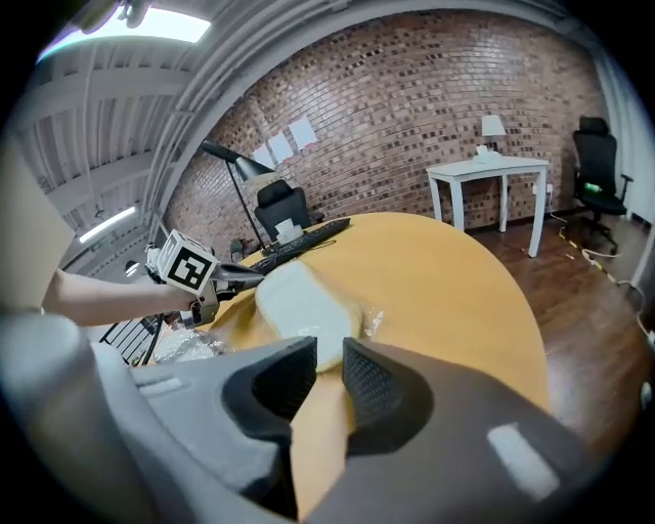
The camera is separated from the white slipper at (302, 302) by 18.9 centimeters.
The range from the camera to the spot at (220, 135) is 145.4 centimeters.
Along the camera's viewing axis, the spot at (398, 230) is 32.9 centimeters out.
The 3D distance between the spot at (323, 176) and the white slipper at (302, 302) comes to 158.3 centimeters.
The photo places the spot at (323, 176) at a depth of 147.3 centimeters.
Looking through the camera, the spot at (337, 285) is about 24.8 centimeters away.
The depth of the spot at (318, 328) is 14.8 centimeters.
